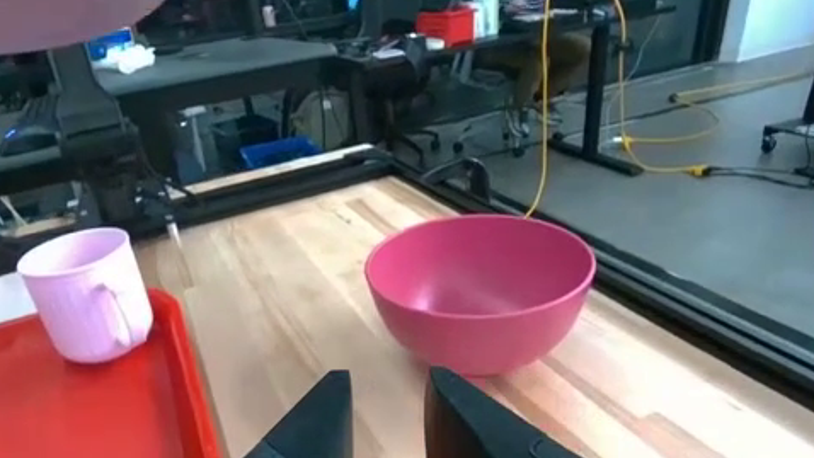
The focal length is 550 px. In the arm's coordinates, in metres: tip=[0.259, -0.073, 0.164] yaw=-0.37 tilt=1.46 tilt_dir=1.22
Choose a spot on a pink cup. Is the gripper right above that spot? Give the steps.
Pink cup: at (80, 274)
Going straight down, the gripper lands: below the image
Error right in the image ≈ -0.210 m
Error up in the image ≈ 0.277 m
Image right, in the arm's axes = (cos(yaw), sin(yaw)) = (cos(-0.37), sin(-0.37)) = (0.932, -0.362)
Image up, in the arm's axes = (-sin(yaw), cos(yaw)) = (0.362, 0.932)
Move = error right × image right + error up × image up = -0.210 × (0.932, -0.362) + 0.277 × (0.362, 0.932) = (-0.095, 0.334) m
Goal = tip + move = (0.259, -0.073) + (-0.095, 0.334) = (0.164, 0.261) m
Distance to move = √((-0.095)² + 0.334²) = 0.347 m
Lined up (within 0.02 m)? 0.347 ≥ 0.02, so no
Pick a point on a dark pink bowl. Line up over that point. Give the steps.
Dark pink bowl: at (479, 278)
Going straight down, the gripper lands: below the image
Error right in the image ≈ 0.083 m
Error up in the image ≈ 0.304 m
Image right, in the arm's axes = (cos(yaw), sin(yaw)) = (cos(-0.37), sin(-0.37)) = (0.932, -0.362)
Image up, in the arm's axes = (-sin(yaw), cos(yaw)) = (0.362, 0.932)
Move = error right × image right + error up × image up = 0.083 × (0.932, -0.362) + 0.304 × (0.362, 0.932) = (0.187, 0.253) m
Goal = tip + move = (0.259, -0.073) + (0.187, 0.253) = (0.446, 0.180) m
Distance to move = √(0.187² + 0.253²) = 0.315 m
Lined up already (within 0.02 m)? 0.315 ≥ 0.02, so no
